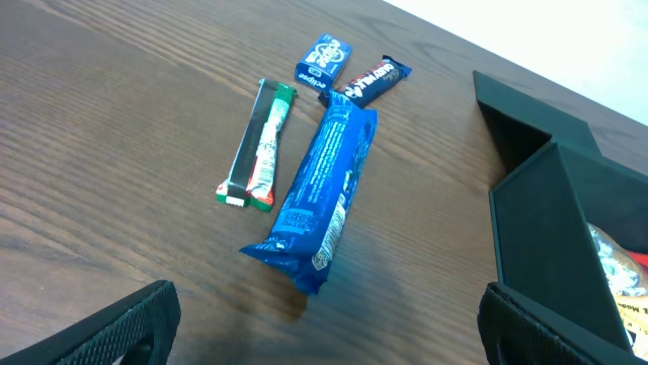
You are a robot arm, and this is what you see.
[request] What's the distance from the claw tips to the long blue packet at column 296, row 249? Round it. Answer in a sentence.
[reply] It measures 9cm.
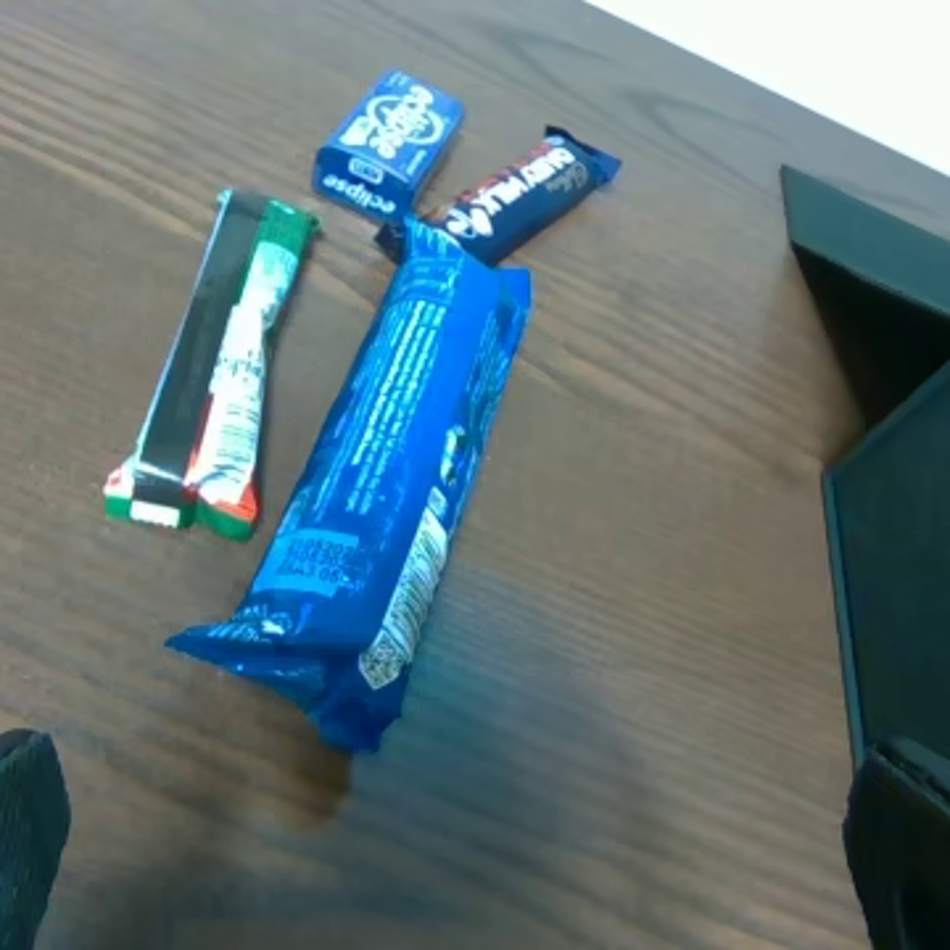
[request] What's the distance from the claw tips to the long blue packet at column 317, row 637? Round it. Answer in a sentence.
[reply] It measures 10cm.
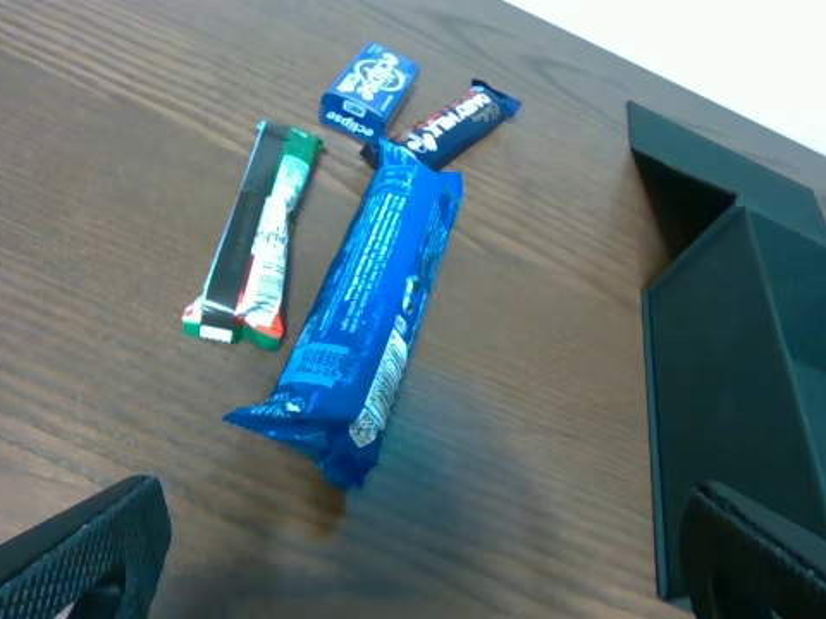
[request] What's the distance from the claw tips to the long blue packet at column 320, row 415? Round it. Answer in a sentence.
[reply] It measures 10cm.
